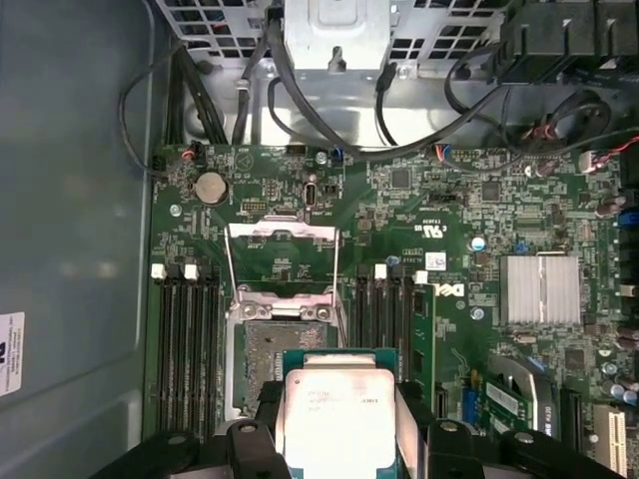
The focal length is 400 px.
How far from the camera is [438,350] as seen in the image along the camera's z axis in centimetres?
24.9

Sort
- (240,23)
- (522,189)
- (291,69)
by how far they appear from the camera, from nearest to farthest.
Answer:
(291,69) → (240,23) → (522,189)

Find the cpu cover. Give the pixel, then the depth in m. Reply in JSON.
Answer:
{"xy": [262, 230], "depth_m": 0.255}

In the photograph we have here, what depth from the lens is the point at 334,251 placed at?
25.0 centimetres

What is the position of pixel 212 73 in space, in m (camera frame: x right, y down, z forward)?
(-0.075, -0.122, 0.283)

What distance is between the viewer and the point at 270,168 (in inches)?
10.23

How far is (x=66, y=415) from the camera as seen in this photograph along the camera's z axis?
18.1 centimetres

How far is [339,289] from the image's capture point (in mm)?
253

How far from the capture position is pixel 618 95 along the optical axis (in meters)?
0.24

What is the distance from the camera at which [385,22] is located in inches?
7.07

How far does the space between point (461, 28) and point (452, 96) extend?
0.125 feet

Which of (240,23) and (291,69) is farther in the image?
(240,23)

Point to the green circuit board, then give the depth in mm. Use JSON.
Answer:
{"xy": [470, 215], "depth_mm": 254}

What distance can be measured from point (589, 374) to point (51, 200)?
0.31 meters

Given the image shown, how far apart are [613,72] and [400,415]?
18.6cm

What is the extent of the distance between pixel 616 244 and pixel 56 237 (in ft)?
1.04

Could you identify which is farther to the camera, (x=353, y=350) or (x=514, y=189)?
(x=514, y=189)

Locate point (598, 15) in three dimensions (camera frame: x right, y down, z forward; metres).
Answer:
(0.132, -0.108, 0.185)

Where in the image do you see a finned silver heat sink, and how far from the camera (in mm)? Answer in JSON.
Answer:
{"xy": [542, 289], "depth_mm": 240}

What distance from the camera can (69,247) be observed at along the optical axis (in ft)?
0.59
